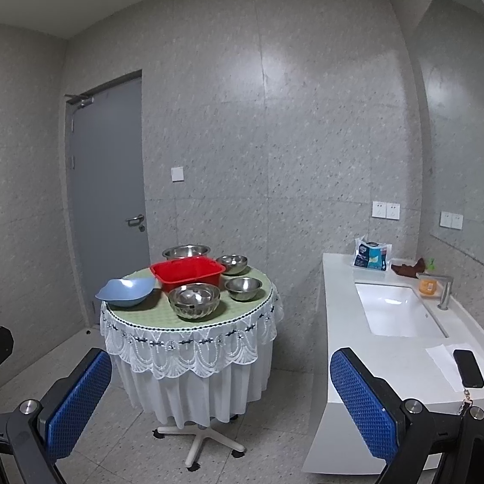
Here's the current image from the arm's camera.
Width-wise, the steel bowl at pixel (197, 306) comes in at 5.2 inches.
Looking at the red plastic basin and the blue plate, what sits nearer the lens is the blue plate.
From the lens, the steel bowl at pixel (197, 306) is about 25.4 inches away.
